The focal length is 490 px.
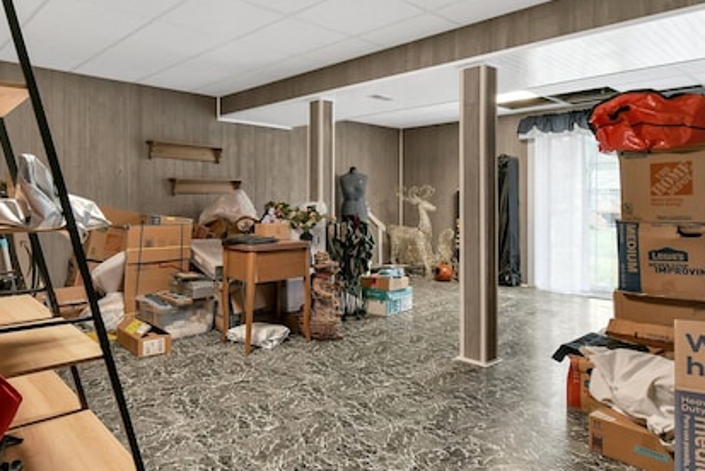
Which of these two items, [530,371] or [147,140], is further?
[147,140]

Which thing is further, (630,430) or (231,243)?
(231,243)

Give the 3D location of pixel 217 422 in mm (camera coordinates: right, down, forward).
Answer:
(-686, 924, 2452)

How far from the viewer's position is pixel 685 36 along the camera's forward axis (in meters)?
3.18

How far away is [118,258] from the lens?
4.02 meters

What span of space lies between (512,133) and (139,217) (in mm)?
5023

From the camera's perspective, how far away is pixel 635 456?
2.35 metres

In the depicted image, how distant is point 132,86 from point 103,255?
185 cm

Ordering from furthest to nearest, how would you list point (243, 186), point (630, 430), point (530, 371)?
point (243, 186) → point (530, 371) → point (630, 430)

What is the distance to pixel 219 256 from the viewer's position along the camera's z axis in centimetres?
429

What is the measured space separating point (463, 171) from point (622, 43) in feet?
4.05

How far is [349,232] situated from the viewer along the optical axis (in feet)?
15.5

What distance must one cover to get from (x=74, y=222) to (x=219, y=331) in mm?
2708

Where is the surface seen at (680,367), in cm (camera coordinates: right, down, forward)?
(95, 38, 166)

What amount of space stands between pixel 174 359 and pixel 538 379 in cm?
236

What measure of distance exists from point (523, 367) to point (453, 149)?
15.1 ft

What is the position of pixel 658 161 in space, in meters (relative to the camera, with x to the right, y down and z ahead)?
(1.52, -0.39, 2.69)

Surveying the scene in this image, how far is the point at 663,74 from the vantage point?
4.46 metres

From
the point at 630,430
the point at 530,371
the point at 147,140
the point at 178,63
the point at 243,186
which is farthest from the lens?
the point at 243,186

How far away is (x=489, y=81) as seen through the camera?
3552mm

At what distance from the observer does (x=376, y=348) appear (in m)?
3.78

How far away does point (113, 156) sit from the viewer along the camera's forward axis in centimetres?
473
